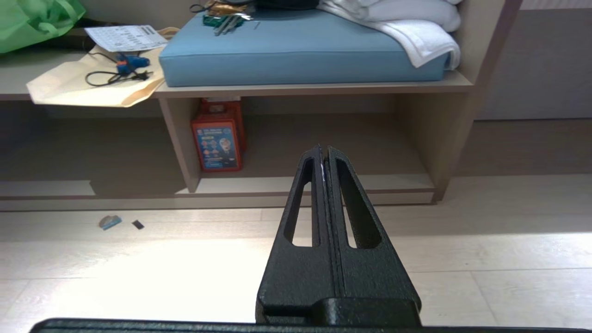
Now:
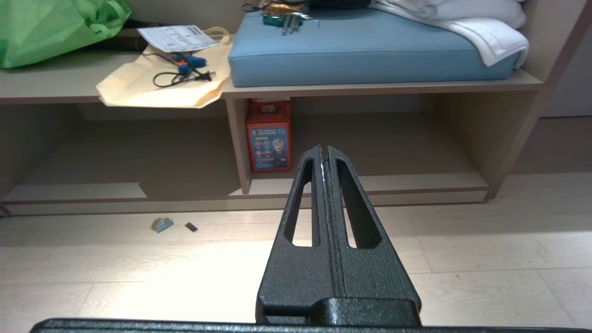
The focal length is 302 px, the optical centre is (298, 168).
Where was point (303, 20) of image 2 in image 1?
[244, 21]
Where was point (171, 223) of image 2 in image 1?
[119, 220]
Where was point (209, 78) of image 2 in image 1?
[145, 78]
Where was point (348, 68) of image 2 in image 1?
[278, 69]
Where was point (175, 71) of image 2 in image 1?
[114, 70]
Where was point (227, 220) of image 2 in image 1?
[174, 218]
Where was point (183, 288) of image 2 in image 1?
[119, 284]
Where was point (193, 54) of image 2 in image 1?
[140, 54]
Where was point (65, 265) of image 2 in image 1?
[5, 261]
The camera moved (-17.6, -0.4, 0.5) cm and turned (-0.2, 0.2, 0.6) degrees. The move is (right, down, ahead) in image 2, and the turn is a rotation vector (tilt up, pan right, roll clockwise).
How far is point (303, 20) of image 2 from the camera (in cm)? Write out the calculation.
In image 1: (244, 21)
Lens distortion: small
Corrected for the turn = (244, 21) rotated by (0.2, -0.2, -0.6) degrees = (241, 20)
Disparity in x = 241 − 303 = -62 px
Pixels from centre = 241 − 298 = -57 px
Depth = (focal length × move right − pixels from centre × move ahead) / disparity = (302 × (-17.6) − (-57) × 0.5) / (-62) = (-5315.2 − (-28.5)) / (-62) = -5286.7 / (-62) = 85.3 cm
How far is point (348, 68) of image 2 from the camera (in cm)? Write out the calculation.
In image 1: (278, 69)
Lens distortion: small
Corrected for the turn = (278, 69) rotated by (0.2, -0.2, -0.6) degrees = (276, 68)
Disparity in x = 276 − 348 = -72 px
Pixels from centre = 276 − 298 = -22 px
Depth = (focal length × move right − pixels from centre × move ahead) / disparity = (302 × (-17.6) − (-22) × 0.5) / (-72) = (-5315.2 − (-11)) / (-72) = -5304.2 / (-72) = 73.7 cm
